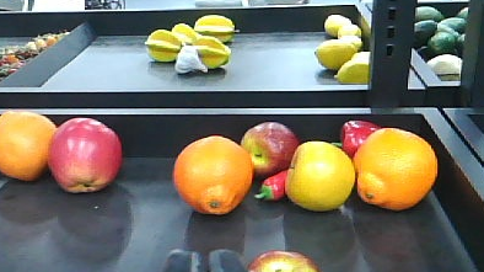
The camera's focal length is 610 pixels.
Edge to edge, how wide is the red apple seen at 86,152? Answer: 9.0 cm
